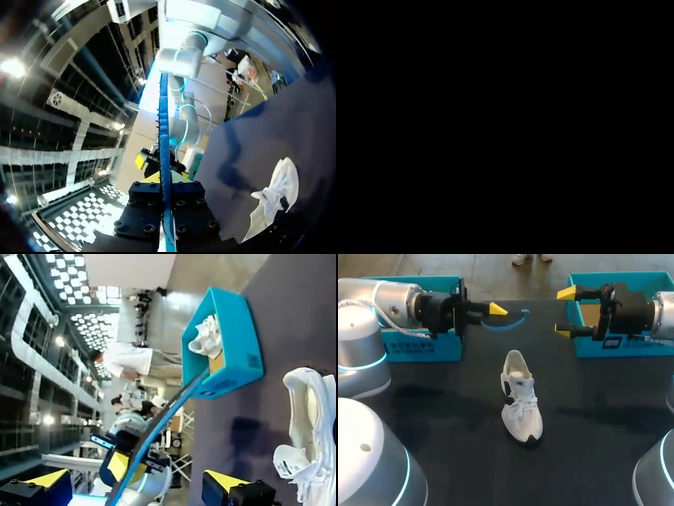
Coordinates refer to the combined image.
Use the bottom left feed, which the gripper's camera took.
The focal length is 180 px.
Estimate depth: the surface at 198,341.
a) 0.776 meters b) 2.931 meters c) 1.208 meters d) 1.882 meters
a
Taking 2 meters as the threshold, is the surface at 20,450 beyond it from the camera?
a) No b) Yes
b
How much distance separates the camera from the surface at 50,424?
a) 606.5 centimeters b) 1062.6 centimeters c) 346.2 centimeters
a
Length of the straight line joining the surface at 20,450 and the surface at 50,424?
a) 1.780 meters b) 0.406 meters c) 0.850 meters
a
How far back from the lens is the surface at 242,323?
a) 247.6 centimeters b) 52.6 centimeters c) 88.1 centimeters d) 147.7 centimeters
b
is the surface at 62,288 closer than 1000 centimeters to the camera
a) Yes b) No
a
